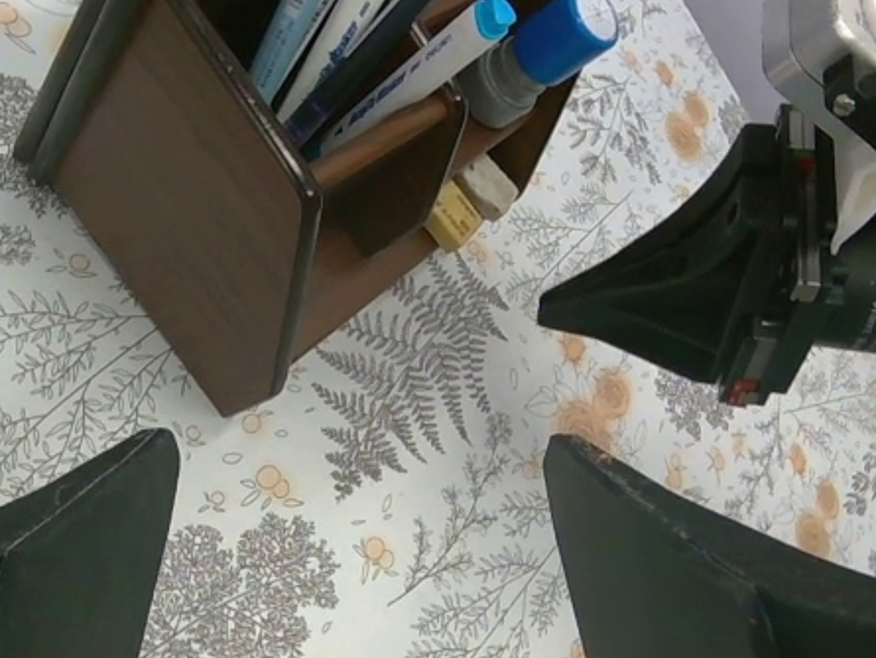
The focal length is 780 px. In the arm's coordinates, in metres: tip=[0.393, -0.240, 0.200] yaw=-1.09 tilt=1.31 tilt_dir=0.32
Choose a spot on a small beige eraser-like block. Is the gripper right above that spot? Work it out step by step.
Small beige eraser-like block: pixel (453, 221)
Going straight down, the gripper lands at: (116, 552)
Error right in the image ≈ 0.114 m
Error up in the image ≈ 0.148 m
Image right, in the arm's axes = (cos(yaw), sin(yaw)) = (cos(-1.09), sin(-1.09)) = (0.462, -0.887)
Image up, in the arm's axes = (-sin(yaw), cos(yaw)) = (0.887, 0.462)
Move = error right × image right + error up × image up = 0.114 × (0.462, -0.887) + 0.148 × (0.887, 0.462) = (0.184, -0.033) m
New position = tip + move = (0.393, -0.240) + (0.184, -0.033) = (0.577, -0.273) m
Length of the move = √(0.184² + (-0.033)²) = 0.187 m
Lined up (within 0.02 m)? 0.187 ≥ 0.02, so no
